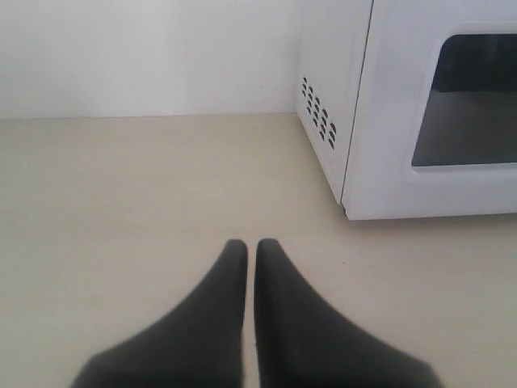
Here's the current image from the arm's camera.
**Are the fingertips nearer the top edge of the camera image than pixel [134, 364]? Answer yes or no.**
Yes.

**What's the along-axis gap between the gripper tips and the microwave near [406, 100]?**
The microwave near [406, 100]: 9.1 in.

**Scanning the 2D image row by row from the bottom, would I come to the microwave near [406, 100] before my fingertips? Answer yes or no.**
No.

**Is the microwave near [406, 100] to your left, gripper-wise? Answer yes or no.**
no

